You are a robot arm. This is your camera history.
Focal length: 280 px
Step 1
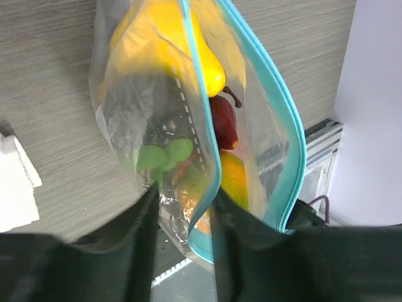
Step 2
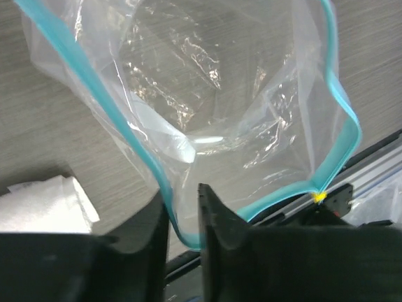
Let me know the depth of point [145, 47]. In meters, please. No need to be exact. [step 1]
0.17 m
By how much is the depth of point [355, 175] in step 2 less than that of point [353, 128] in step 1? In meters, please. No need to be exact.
0.13 m
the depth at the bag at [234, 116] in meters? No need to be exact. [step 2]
0.34 m
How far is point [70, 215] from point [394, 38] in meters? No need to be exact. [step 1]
0.62 m
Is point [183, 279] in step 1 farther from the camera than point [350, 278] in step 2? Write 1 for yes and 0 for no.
1
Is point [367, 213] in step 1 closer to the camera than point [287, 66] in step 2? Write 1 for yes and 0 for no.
0
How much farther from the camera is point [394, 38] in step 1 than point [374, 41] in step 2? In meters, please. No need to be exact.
0.10 m
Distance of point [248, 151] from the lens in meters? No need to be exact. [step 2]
0.37 m
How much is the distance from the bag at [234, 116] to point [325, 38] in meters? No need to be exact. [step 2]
0.17 m
